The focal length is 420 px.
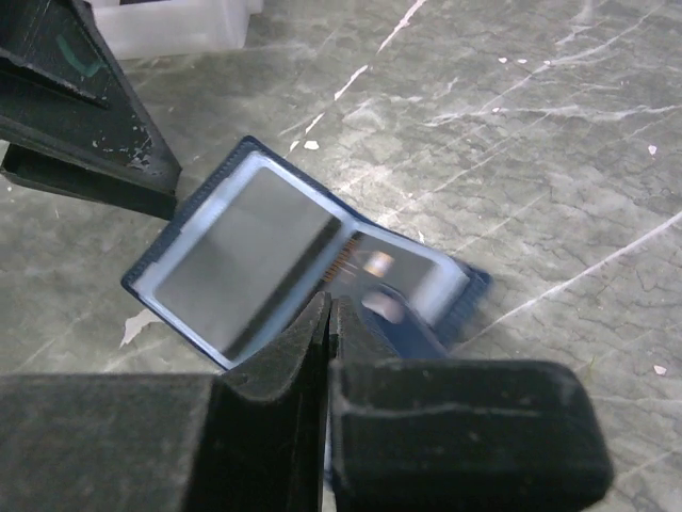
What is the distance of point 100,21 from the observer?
253mm

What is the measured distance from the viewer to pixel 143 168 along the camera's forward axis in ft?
0.525

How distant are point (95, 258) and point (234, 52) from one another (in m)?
0.162

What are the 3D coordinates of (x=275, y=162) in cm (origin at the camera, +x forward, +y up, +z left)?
(22.8, 4.9, 4.0)

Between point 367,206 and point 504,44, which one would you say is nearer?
point 367,206

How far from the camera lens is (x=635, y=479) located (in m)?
0.162

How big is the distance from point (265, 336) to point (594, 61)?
23.1cm

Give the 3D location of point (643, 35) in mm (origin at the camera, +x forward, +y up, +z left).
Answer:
(231, 121, -164)

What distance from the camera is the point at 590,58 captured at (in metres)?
0.232

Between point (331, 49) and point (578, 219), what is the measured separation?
0.180m

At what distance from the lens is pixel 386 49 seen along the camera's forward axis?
0.856 feet

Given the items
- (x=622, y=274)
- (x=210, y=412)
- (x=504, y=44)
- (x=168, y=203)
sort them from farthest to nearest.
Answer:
1. (x=504, y=44)
2. (x=168, y=203)
3. (x=622, y=274)
4. (x=210, y=412)

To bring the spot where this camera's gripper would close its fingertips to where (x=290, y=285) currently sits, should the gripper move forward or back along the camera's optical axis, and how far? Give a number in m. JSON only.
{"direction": "forward", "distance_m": 0.056}

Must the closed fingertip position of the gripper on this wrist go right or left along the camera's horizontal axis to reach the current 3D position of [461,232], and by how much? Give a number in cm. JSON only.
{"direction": "right", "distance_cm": 6.0}

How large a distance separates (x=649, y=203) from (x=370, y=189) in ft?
0.447

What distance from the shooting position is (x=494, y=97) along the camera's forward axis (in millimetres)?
234

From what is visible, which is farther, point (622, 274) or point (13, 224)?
point (13, 224)

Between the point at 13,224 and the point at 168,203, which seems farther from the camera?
the point at 13,224

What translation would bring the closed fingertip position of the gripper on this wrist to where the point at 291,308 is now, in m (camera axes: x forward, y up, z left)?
(0.054, -0.010, 0.025)

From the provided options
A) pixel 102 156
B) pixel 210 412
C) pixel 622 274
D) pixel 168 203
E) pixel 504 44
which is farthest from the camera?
pixel 504 44

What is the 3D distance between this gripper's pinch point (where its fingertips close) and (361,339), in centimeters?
4.9

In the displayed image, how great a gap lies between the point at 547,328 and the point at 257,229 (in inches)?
5.75

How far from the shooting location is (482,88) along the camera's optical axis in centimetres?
23.8

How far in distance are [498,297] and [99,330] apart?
0.211m

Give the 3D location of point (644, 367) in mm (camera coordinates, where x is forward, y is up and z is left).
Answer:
(175, -48, -125)

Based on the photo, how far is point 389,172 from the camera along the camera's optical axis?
0.230 m

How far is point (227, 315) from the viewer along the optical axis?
0.665 feet
